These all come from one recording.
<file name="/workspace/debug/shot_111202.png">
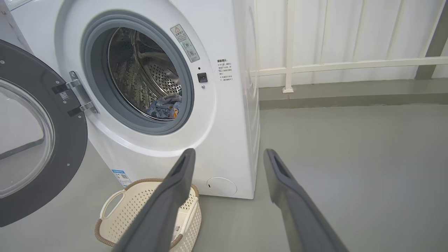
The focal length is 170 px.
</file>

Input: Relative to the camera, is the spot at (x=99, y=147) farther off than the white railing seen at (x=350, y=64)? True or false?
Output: false
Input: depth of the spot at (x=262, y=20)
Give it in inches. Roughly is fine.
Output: 39 inches
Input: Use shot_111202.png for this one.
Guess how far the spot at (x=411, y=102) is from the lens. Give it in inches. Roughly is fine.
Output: 37 inches
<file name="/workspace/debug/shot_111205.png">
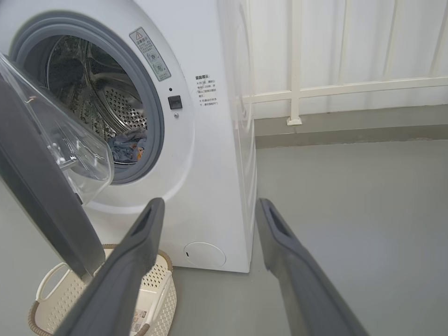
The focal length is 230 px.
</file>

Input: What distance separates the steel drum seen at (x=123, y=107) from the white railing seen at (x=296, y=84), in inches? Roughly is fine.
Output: 30 inches
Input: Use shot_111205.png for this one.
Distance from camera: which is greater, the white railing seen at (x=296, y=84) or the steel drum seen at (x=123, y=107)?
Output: the white railing
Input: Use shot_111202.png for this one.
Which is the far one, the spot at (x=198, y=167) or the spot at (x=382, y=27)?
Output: the spot at (x=382, y=27)
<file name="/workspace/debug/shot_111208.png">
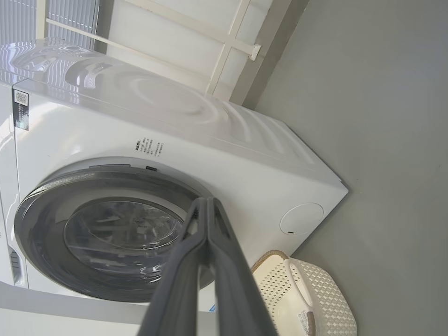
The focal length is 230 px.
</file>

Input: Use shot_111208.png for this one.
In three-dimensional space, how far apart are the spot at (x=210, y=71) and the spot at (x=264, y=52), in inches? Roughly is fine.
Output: 10 inches
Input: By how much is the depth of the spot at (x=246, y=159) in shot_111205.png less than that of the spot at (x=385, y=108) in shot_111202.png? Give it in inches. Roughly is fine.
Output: 19 inches
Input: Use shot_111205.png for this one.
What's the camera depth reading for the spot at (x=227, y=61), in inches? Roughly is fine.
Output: 13 inches
